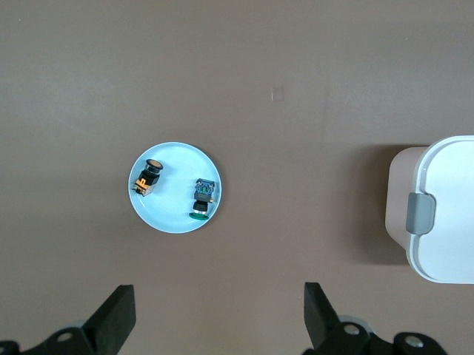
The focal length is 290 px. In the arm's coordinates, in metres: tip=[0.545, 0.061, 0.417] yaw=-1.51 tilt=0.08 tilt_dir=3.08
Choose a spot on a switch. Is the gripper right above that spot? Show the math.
Switch: pixel (148, 175)
Spot straight below the gripper: (236, 176)
Offset right in the image ~ -0.167 m
Offset up in the image ~ 0.010 m
Image right, in the arm's axes = (cos(yaw), sin(yaw)) = (cos(-1.51), sin(-1.51)) = (0.061, -0.998)
Image up, in the arm's axes = (-sin(yaw), cos(yaw)) = (0.998, 0.061)
Move = offset right * image right + offset up * image up = -0.167 * (0.061, -0.998) + 0.010 * (0.998, 0.061) = (0.000, 0.167) m
New position = tip + move = (0.545, 0.061) + (0.000, 0.167) = (0.545, 0.228) m
Length of the move = sqrt(0.000**2 + 0.167**2) = 0.167 m
Lined up (within 0.02 m)? 0.167 >= 0.02, so no
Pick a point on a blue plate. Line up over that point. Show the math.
Blue plate: pixel (175, 196)
Spot straight below the gripper: (236, 176)
Offset right in the image ~ -0.127 m
Offset up in the image ~ -0.039 m
Image right, in the arm's axes = (cos(yaw), sin(yaw)) = (cos(-1.51), sin(-1.51)) = (0.061, -0.998)
Image up, in the arm's axes = (-sin(yaw), cos(yaw)) = (0.998, 0.061)
Move = offset right * image right + offset up * image up = -0.127 * (0.061, -0.998) + (-0.039) * (0.998, 0.061) = (-0.047, 0.124) m
New position = tip + move = (0.545, 0.061) + (-0.047, 0.124) = (0.498, 0.185) m
Length of the move = sqrt((-0.047)**2 + 0.124**2) = 0.133 m
Lined up before the move (within 0.02 m)? 0.133 >= 0.02, so no
